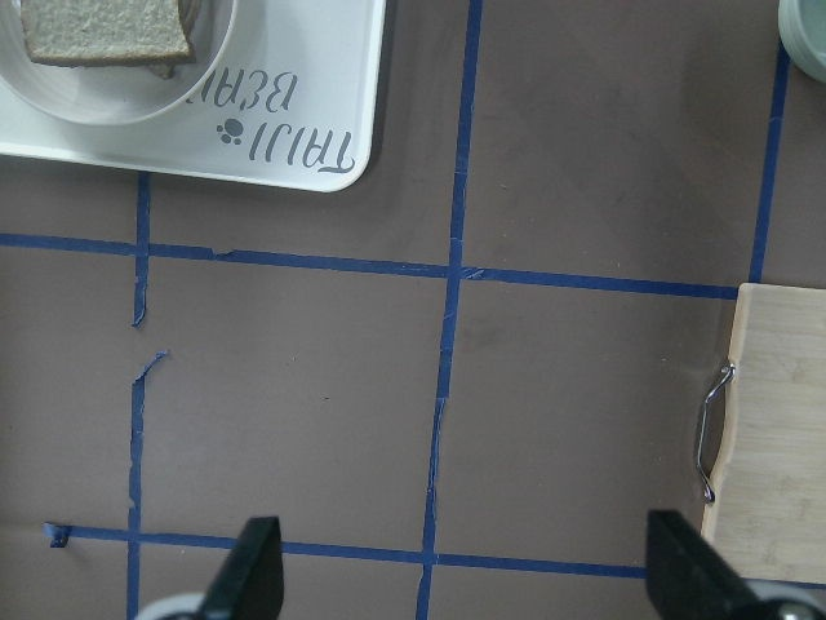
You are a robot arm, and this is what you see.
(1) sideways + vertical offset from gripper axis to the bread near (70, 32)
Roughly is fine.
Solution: Move the gripper 10 inches left and 9 inches up.
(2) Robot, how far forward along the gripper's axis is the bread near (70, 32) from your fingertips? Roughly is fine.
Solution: 11 inches from the fingertips.
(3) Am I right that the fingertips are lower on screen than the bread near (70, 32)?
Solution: Yes.
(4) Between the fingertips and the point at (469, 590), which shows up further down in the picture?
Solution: In the picture, the point at (469, 590) appears further down.
